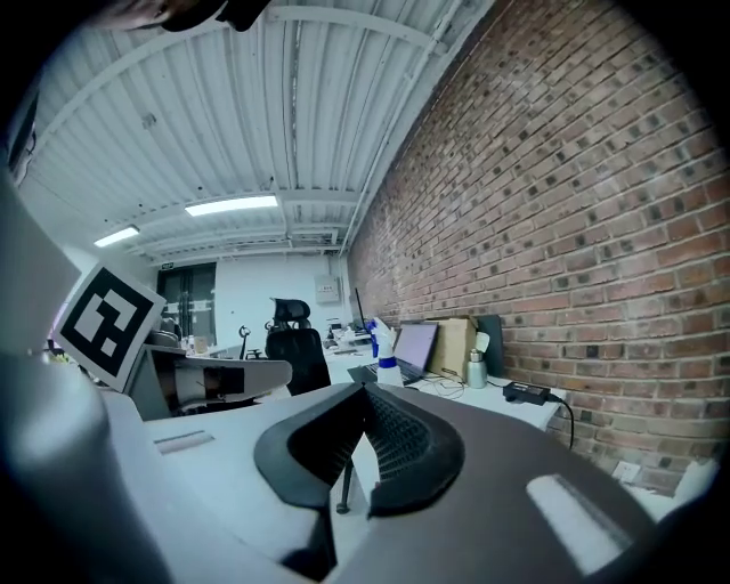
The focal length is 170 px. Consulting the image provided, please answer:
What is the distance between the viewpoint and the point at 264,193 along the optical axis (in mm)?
1757

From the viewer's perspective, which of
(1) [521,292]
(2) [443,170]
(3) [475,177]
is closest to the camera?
(1) [521,292]

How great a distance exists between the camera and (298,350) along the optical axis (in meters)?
0.949

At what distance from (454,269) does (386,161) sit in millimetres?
1274

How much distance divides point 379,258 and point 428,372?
1349 millimetres

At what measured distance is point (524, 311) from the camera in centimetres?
51.6

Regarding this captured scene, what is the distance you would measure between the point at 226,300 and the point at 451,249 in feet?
12.081

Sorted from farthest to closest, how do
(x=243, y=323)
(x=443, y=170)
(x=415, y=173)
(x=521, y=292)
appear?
(x=243, y=323)
(x=415, y=173)
(x=443, y=170)
(x=521, y=292)

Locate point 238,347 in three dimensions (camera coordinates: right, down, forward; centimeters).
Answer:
(-226.5, 96.4, 263.0)

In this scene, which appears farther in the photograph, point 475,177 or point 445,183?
point 445,183

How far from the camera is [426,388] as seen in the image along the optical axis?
574 mm

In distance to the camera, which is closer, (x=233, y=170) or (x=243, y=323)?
(x=233, y=170)

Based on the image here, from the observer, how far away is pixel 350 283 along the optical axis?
3.175 metres

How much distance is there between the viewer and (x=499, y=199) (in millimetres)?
566

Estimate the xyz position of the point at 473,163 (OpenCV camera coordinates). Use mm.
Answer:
(523, -627, 636)

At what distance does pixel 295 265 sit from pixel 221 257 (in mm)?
1575

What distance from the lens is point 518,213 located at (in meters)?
0.500

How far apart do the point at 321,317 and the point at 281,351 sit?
7.901ft

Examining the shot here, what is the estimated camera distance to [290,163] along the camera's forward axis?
5.033ft

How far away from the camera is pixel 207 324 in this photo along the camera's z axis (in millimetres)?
2644

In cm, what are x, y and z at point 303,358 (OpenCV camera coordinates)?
(-36.5, 38.8, 96.4)

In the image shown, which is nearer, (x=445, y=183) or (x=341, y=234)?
(x=445, y=183)

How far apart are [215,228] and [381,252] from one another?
272.4 centimetres
